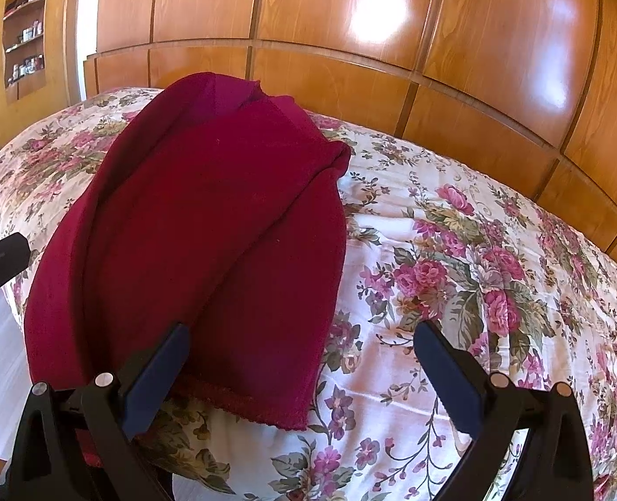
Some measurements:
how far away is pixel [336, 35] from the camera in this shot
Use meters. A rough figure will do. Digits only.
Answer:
0.44
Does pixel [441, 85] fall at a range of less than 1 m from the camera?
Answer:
yes
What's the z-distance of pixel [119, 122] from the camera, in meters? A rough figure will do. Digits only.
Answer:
0.38
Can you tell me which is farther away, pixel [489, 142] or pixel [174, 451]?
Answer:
pixel [489, 142]
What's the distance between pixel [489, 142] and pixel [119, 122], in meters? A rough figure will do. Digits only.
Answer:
0.77
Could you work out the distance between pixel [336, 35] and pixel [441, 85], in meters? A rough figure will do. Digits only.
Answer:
0.25
